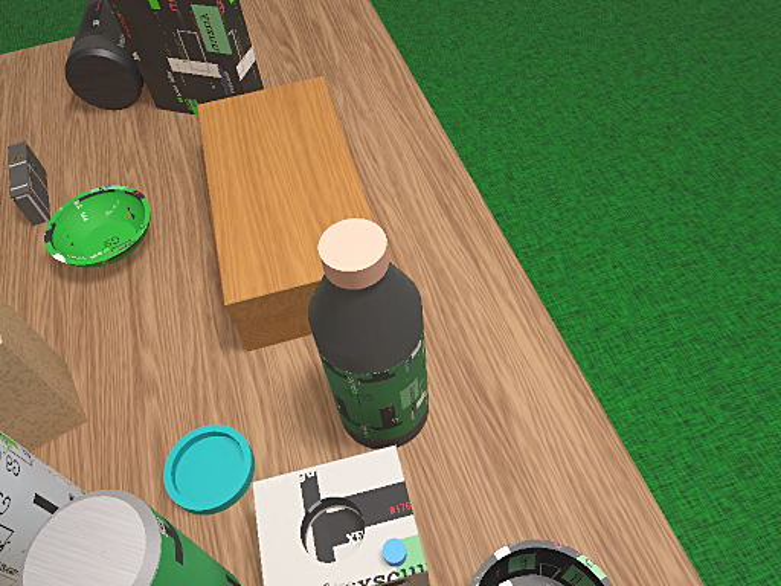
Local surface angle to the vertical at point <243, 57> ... 0 degrees
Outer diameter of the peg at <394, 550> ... 11 mm
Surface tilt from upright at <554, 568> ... 7 degrees
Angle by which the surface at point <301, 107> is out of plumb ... 90 degrees
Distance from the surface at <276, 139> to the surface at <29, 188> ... 205 mm
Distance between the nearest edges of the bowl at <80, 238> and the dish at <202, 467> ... 153 mm
